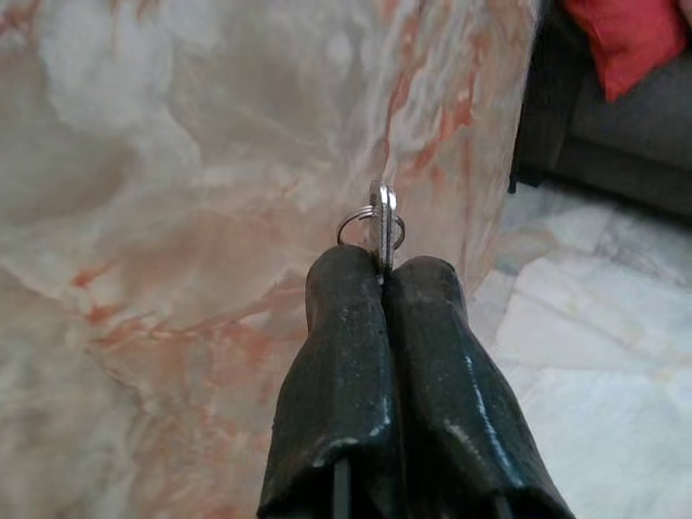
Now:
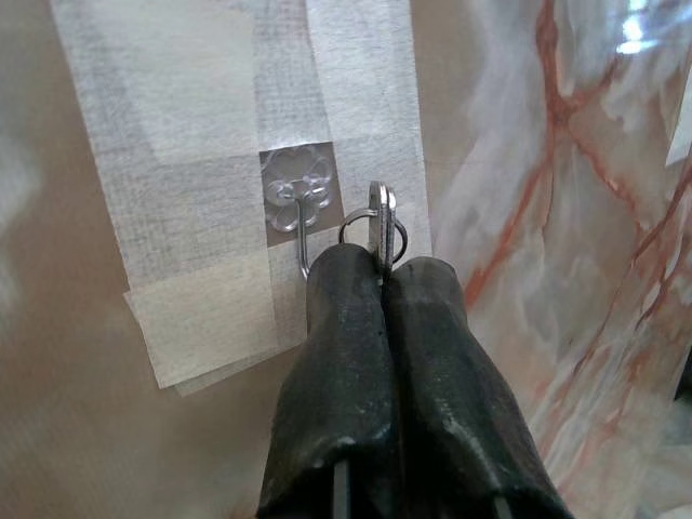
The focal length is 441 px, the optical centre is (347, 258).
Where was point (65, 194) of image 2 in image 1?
out of view
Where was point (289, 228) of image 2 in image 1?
out of view
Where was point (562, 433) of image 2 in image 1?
[416, 85]
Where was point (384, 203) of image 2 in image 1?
moved
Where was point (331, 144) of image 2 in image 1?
out of view
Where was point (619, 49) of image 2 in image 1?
out of view
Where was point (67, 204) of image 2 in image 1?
out of view
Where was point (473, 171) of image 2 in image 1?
out of view
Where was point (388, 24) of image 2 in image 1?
out of view
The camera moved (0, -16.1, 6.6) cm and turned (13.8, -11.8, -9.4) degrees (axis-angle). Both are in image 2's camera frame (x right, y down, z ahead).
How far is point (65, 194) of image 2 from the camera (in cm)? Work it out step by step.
Match in image 1: out of view, so can't triangulate
Estimated depth ~ 8.3 cm
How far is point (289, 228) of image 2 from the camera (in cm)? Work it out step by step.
Match in image 1: out of view, so can't triangulate
Estimated depth ~ 11.5 cm
